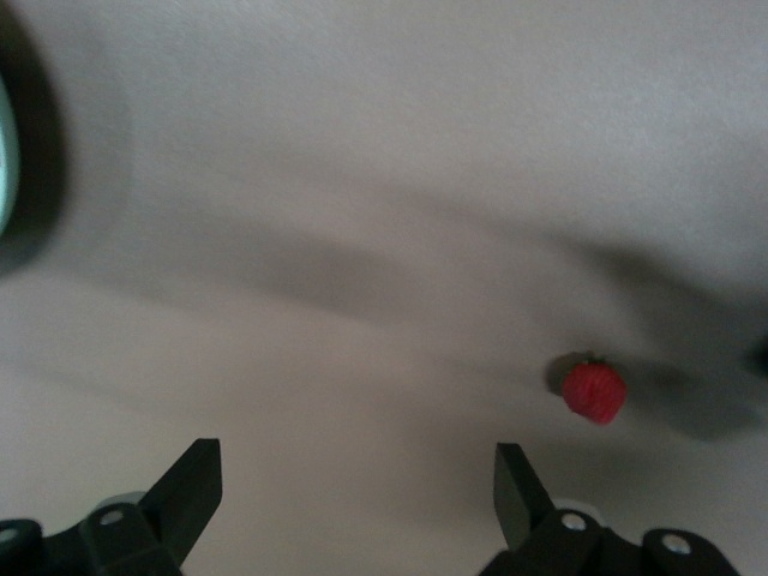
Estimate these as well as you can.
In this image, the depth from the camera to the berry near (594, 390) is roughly 0.245 meters.
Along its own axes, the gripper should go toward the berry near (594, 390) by 0.120 meters to the right and 0.004 meters up.
